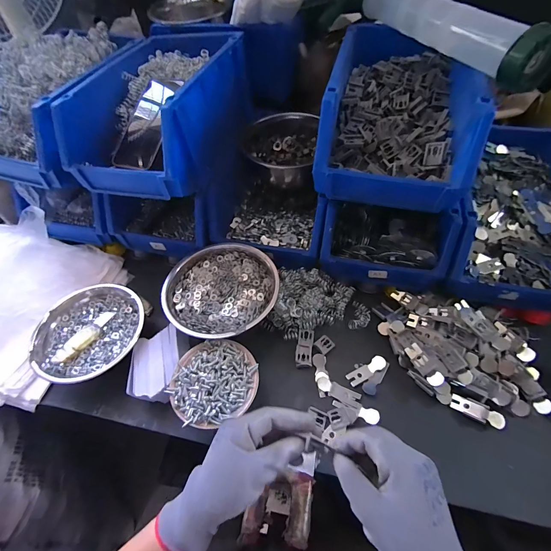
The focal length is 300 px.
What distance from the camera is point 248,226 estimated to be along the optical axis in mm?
587

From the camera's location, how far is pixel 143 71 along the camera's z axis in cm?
54.3

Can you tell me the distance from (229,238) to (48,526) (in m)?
0.653

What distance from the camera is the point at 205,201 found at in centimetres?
52.0

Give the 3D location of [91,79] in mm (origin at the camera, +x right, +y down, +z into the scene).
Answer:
(-294, -312, 480)

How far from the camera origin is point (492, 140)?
59.5 centimetres

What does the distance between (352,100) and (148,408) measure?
1.937 ft

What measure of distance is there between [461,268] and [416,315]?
0.099 metres

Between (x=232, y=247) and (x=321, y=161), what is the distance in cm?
22.9

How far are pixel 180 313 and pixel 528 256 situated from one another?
0.563m

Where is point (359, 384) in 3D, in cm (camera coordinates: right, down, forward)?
(12.6, 16.3, 44.8)

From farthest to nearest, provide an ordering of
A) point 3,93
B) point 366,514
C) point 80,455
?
point 80,455 > point 3,93 > point 366,514

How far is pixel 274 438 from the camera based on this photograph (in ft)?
1.005

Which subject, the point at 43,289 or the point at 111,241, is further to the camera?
the point at 111,241

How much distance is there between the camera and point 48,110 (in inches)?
17.39

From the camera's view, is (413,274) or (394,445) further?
(413,274)

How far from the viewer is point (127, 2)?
2.241ft

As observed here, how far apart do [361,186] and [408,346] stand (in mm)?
248

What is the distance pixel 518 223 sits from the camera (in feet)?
1.707

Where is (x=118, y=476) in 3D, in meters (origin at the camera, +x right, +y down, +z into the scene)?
(-0.417, 0.535, 0.800)

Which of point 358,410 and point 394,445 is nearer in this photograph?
point 394,445

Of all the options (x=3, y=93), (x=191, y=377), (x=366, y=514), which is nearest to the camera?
(x=366, y=514)

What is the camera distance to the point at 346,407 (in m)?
0.428
